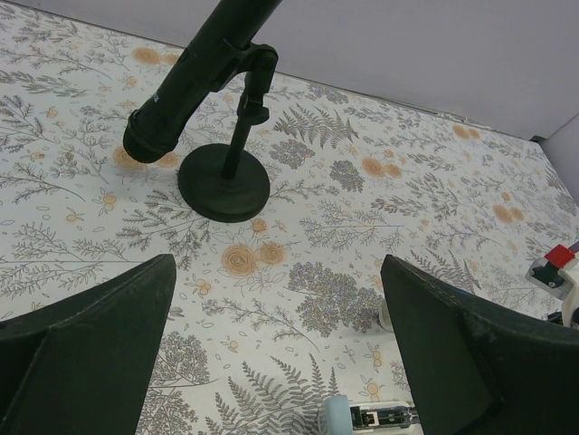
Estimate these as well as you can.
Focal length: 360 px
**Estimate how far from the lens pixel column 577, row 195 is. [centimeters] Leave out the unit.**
77.7

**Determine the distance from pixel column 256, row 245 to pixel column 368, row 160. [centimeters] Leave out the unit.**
26.2

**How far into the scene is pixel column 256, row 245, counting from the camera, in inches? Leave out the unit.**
16.5

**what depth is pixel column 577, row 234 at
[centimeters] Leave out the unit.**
67.3

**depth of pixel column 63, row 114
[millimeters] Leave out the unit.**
425

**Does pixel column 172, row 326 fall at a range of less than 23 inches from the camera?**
Yes

